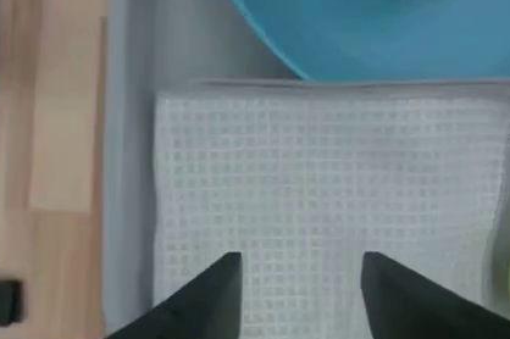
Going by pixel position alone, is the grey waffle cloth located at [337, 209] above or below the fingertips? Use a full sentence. In the photo, the grey waffle cloth located at [337, 209] is above the fingertips.
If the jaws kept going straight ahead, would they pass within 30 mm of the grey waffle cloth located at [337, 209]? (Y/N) N
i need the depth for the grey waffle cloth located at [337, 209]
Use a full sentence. The range from the camera to the grey waffle cloth located at [337, 209] is 232 mm.
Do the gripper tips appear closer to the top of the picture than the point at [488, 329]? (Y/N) Y.
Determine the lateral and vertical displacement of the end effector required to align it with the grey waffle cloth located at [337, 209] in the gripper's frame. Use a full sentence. Move the gripper 31 mm to the right and 31 mm down.
